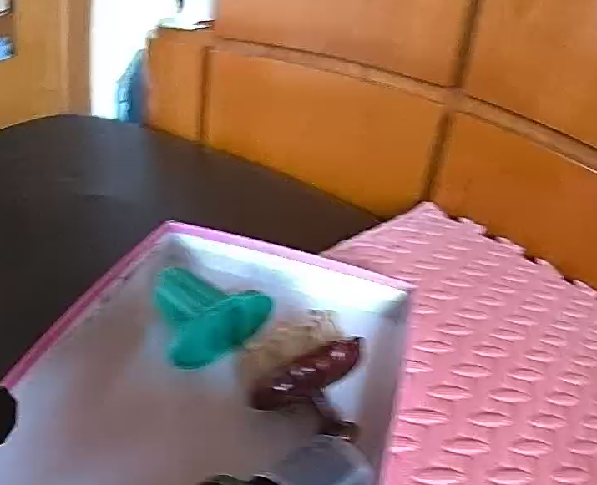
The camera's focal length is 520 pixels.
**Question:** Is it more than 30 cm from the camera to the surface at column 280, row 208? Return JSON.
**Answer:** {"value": true}

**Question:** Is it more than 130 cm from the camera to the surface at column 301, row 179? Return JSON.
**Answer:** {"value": false}

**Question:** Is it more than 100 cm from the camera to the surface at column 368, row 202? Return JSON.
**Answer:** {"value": false}

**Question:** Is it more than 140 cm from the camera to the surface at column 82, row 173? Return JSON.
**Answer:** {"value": false}

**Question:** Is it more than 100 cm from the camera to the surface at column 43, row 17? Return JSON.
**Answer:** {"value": true}

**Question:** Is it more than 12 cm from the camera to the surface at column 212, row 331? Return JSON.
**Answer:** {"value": true}

